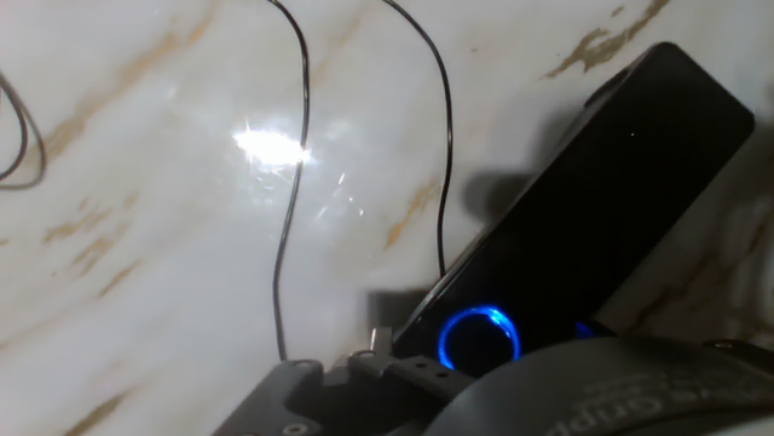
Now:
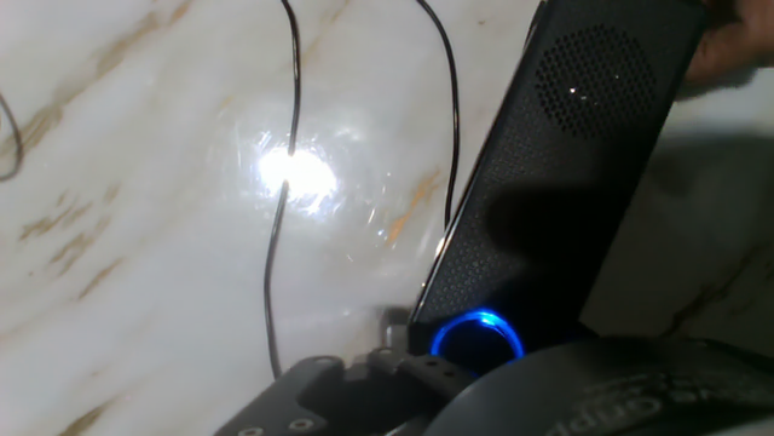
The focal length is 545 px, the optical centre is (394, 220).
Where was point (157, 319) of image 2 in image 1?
[174, 315]
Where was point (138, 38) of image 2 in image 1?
[157, 56]
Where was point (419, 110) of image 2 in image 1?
[416, 128]
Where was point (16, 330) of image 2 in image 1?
[39, 326]
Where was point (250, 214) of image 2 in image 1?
[261, 220]
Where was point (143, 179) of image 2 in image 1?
[161, 187]
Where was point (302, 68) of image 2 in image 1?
[311, 88]
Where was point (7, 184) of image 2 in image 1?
[32, 191]
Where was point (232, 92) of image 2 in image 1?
[245, 108]
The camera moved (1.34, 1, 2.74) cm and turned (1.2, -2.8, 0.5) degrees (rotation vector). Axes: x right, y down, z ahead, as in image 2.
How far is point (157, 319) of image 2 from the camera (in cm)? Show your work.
Match in image 1: (174, 315)
Lens distortion: small
Corrected for the turn = (174, 315) rotated by (-1.2, 2.8, -0.5) degrees = (204, 327)
Shift in x = 204 − 157 = 47 px
Pixels from centre = 204 − 394 = -190 px
Depth = (focal length × move right − pixels from centre × move ahead) / shift = (545 × 1.34 − (-190) × 2.74) / 47 = (730.3 − (-520.6)) / 47 = 1250.9 / 47 = 26.6 cm
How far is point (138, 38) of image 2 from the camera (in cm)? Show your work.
Match in image 1: (157, 56)
Lens distortion: small
Corrected for the turn = (157, 56) rotated by (-1.2, 2.8, -0.5) degrees = (188, 73)
Shift in x = 188 − 138 = 50 px
Pixels from centre = 188 − 394 = -206 px
Depth = (focal length × move right − pixels from centre × move ahead) / shift = (545 × 1.34 − (-206) × 2.74) / 50 = (730.3 − (-564.44)) / 50 = 1294.74 / 50 = 25.9 cm
